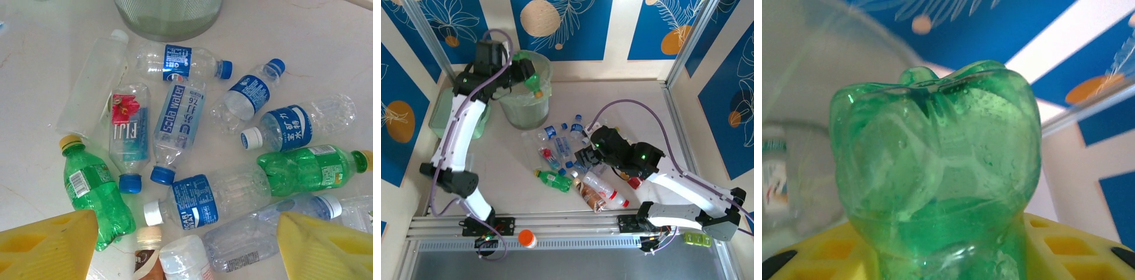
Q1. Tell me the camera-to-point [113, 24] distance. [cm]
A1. About 45.2 centimetres

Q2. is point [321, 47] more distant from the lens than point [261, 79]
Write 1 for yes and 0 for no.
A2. 1

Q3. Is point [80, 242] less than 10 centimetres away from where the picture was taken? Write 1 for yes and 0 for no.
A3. 1

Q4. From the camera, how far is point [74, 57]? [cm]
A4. About 42.4 centimetres

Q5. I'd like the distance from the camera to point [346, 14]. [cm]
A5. About 45.8 centimetres

